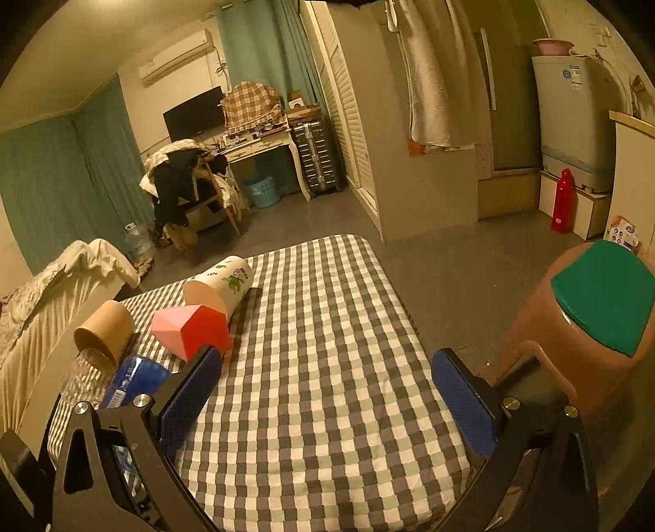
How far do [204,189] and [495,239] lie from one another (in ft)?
6.327

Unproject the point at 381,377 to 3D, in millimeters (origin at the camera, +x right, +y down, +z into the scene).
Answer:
(44, 84, 191)

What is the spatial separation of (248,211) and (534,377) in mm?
2603

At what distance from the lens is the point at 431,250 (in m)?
1.197

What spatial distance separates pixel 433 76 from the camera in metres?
0.779

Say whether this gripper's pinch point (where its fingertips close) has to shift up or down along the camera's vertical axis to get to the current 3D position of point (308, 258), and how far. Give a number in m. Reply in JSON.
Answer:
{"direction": "up", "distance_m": 0.060}

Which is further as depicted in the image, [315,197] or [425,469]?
[315,197]

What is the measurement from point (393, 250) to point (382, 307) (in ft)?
3.515

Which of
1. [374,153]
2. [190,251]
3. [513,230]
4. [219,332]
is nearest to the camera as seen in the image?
[219,332]

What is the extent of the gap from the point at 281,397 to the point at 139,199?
136.62 inches

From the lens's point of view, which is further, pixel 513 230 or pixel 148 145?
pixel 148 145

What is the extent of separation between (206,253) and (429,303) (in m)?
1.705

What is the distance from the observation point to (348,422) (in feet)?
0.543

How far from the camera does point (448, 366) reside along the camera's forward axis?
0.089m

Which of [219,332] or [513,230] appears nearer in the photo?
[219,332]

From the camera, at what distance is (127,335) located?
288 mm

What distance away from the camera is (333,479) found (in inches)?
5.08

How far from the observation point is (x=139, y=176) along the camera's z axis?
232.5 cm

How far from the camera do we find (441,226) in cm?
129.1

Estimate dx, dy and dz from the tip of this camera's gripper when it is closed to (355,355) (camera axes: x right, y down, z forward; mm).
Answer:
(24, 35, 86)

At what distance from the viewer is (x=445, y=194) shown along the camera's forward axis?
1.180 m

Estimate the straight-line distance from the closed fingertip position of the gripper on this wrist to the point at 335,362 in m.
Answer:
0.095

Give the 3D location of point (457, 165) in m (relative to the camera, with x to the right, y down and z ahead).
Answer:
(0.665, -0.560, 1.090)

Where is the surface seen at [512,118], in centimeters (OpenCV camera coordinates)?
(107.0, -90.8, 95.5)

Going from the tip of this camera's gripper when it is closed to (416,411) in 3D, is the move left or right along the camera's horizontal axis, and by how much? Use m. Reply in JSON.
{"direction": "right", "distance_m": 0.064}

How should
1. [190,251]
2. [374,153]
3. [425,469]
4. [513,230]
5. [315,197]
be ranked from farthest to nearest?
[315,197]
[190,251]
[513,230]
[374,153]
[425,469]

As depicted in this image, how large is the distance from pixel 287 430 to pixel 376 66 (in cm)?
124.2
